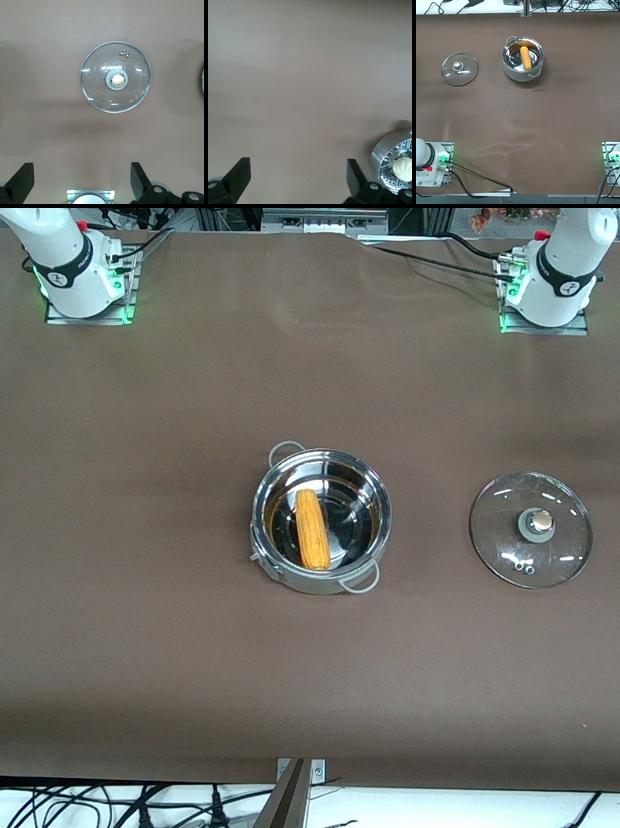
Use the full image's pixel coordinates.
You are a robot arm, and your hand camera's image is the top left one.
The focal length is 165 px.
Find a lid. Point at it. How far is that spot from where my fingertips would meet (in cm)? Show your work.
Where the fingertips would meet: pixel (82, 166), depth ≈ 16.4 cm
Lid: pixel (116, 77), depth ≈ 52.2 cm
Forward = object depth - fingertip depth = 52.2 - 16.4 = 35.8 cm
Right of the fingertips ≈ 8.3 cm
Down from the fingertips ≈ -14.5 cm
Total distance = √(forward² + right² + down²) = √(35.8² + 8.3² + (-14.5)²) = 39.5 cm
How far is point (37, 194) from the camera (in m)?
0.672
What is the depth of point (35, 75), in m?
0.551
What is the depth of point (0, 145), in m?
0.614
